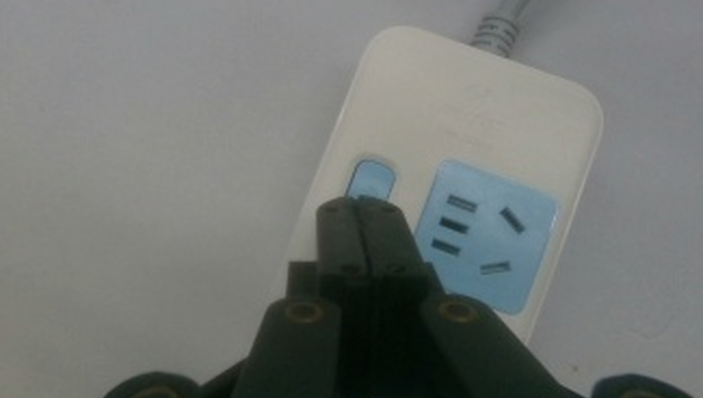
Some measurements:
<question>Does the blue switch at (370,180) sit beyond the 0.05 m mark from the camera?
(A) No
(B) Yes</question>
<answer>(B)</answer>
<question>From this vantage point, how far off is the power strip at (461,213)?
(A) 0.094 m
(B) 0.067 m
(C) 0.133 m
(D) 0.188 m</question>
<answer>(C)</answer>
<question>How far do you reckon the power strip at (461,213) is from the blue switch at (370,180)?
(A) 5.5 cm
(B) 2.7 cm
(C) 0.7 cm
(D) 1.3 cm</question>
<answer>(B)</answer>
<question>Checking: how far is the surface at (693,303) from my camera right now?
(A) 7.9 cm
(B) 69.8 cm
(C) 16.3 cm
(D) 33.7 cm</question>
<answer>(C)</answer>
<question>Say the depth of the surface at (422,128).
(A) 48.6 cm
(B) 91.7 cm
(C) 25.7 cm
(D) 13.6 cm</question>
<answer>(D)</answer>
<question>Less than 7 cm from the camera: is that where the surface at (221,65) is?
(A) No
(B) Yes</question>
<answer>(A)</answer>
